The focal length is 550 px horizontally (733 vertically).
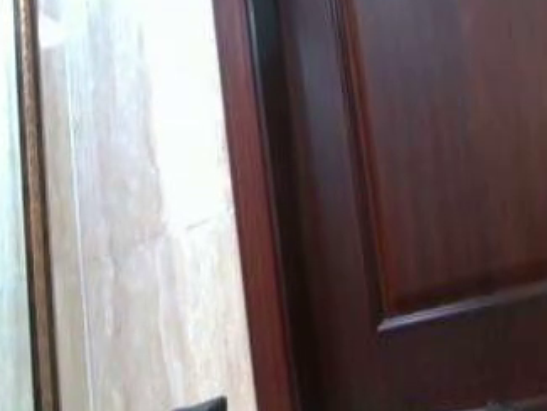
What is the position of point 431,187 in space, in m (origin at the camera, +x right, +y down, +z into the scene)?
(0.281, -0.023, 0.951)

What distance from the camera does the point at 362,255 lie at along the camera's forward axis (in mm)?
994

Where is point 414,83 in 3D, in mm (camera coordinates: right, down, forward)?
(258, -167, 985)

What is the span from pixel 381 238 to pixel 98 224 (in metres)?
0.580

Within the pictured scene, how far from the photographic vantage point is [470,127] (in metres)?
0.931

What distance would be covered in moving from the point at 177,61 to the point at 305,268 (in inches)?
15.67

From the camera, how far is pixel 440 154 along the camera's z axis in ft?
3.117

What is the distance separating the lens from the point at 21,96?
1.099 m

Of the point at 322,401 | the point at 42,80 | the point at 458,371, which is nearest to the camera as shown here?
the point at 458,371

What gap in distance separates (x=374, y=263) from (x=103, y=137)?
0.599 metres

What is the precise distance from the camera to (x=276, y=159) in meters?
1.006

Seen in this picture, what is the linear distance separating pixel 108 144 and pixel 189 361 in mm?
391

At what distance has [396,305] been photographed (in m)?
0.957

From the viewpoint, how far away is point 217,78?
1.063 metres

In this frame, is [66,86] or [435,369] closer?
[435,369]

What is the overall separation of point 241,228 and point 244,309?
107mm

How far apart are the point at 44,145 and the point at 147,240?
0.241 meters

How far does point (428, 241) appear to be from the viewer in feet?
3.093

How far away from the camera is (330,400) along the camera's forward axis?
991mm

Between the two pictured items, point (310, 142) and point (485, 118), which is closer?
point (485, 118)

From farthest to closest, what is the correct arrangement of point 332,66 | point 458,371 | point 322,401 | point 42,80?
point 42,80
point 332,66
point 322,401
point 458,371

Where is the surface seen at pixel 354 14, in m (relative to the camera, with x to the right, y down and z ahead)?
(0.157, -0.275, 1.054)

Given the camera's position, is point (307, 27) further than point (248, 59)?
Yes
